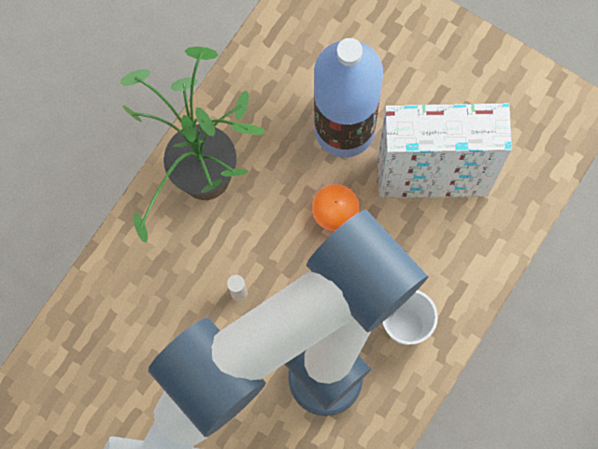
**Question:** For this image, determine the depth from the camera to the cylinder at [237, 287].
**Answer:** 5.6 ft

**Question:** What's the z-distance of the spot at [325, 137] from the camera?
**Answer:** 5.8 ft

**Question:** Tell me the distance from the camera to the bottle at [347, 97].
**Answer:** 5.2 ft

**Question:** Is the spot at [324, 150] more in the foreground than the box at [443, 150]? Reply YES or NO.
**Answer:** NO

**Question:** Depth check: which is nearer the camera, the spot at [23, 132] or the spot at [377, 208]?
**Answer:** The spot at [377, 208]

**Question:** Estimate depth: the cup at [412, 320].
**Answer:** 5.8 ft

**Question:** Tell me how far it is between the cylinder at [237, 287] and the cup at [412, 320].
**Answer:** 0.8 ft

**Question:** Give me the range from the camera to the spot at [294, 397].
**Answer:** 5.6 ft

